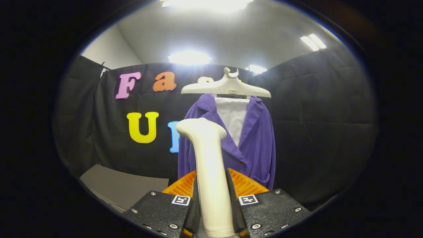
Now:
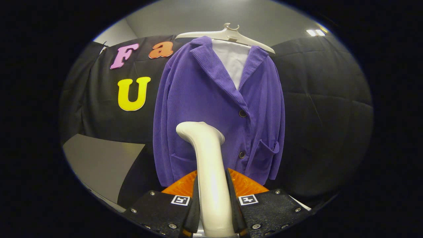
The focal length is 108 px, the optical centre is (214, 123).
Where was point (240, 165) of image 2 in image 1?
hidden
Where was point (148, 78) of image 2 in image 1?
[156, 114]
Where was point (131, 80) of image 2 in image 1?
[139, 114]
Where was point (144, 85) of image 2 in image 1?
[153, 120]
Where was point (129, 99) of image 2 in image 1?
[141, 133]
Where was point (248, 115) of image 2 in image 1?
[245, 163]
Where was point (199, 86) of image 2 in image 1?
hidden
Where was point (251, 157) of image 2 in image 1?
hidden
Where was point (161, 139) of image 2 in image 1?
hidden
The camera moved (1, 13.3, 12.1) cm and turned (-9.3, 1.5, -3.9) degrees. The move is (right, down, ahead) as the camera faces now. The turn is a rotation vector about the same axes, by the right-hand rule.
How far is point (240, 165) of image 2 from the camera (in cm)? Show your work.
In image 1: hidden, so can't triangulate
Estimated depth ≈ 26.2 cm
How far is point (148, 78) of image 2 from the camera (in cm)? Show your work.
In image 1: (156, 114)
Lens distortion: too large to triangulate
Estimated depth ≈ 65.4 cm
